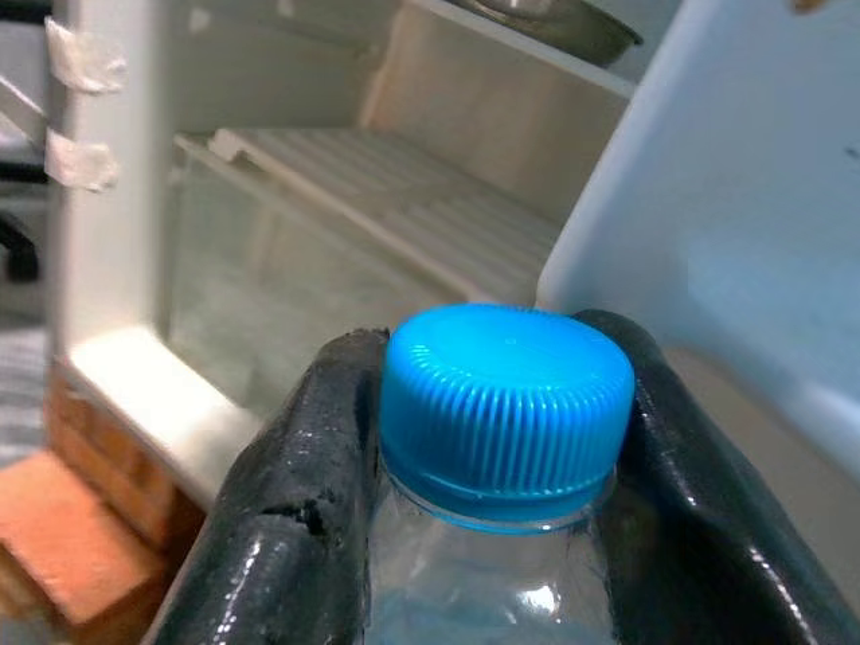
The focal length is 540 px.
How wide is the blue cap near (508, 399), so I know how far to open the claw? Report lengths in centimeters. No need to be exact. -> Approx. 3 centimeters.
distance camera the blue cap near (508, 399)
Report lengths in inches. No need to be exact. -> Approx. 2 inches.
